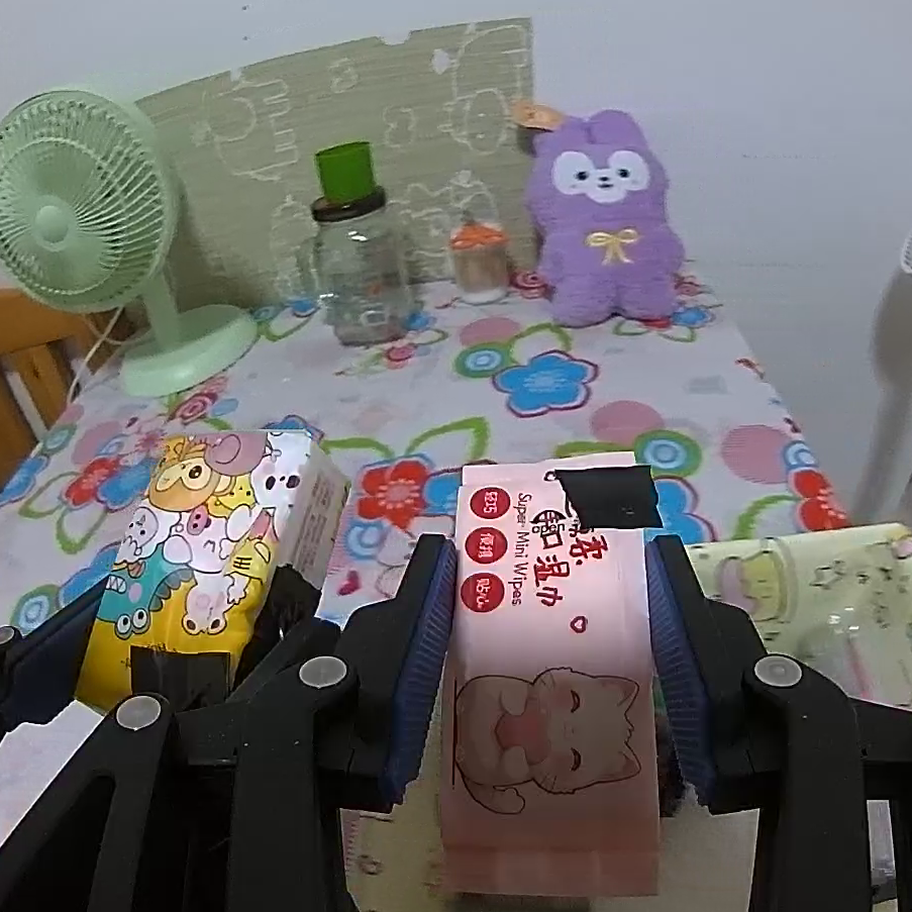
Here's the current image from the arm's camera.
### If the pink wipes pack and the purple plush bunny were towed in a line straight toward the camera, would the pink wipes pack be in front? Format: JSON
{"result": "yes"}

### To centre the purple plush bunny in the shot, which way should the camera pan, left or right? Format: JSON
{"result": "right"}

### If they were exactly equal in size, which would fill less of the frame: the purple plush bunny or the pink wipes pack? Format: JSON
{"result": "the purple plush bunny"}

